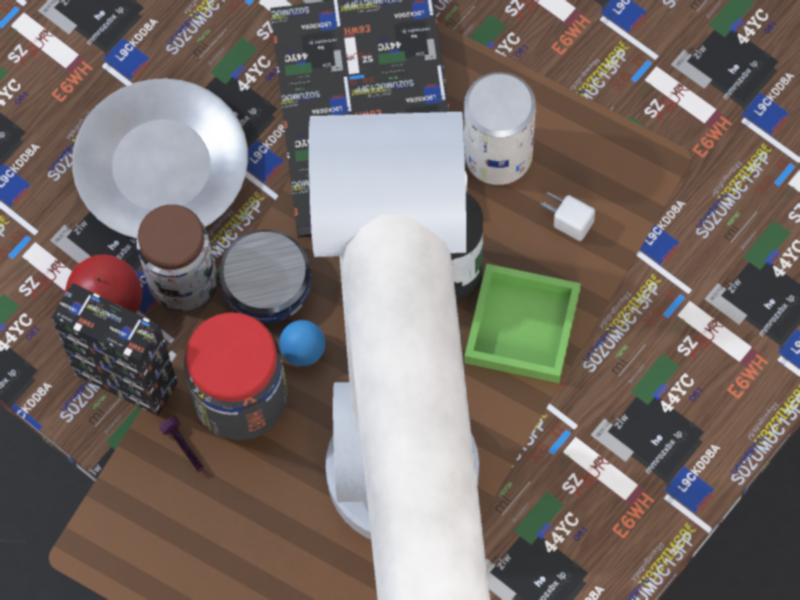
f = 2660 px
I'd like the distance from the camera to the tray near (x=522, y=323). 2.52m
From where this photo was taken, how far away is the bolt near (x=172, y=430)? 2.48m
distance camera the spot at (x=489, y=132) 2.46m
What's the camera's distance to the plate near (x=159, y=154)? 2.58m
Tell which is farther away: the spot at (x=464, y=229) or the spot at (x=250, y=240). The spot at (x=250, y=240)
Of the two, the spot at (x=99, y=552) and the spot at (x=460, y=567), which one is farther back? The spot at (x=99, y=552)
